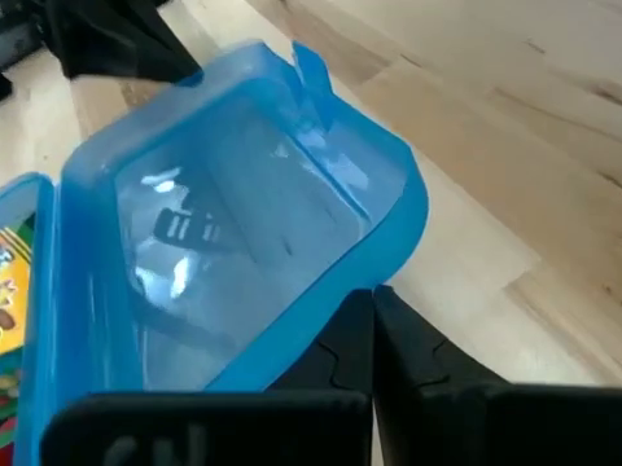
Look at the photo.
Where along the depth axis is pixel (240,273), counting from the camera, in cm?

About 21.5 centimetres.

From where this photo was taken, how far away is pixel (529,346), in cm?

Roughly 14.9 centimetres from the viewpoint.

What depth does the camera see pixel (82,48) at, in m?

About 0.244 metres from the camera.

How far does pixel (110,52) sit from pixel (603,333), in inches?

Straight line: 11.2 inches.

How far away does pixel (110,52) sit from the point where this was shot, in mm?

252 millimetres or so.

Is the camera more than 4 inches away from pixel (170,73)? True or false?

True

